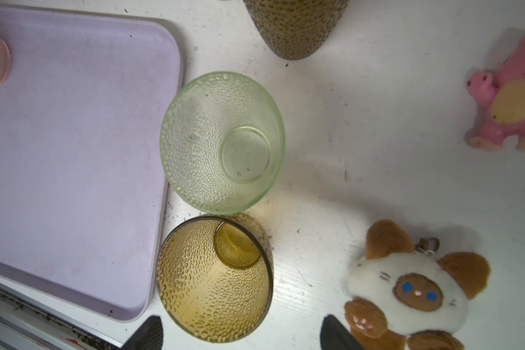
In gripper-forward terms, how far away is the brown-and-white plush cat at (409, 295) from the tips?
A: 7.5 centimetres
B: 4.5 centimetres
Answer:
B
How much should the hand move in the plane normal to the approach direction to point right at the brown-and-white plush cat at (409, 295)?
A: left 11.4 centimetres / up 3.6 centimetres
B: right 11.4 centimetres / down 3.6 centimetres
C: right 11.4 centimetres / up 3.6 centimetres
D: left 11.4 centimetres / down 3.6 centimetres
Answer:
B
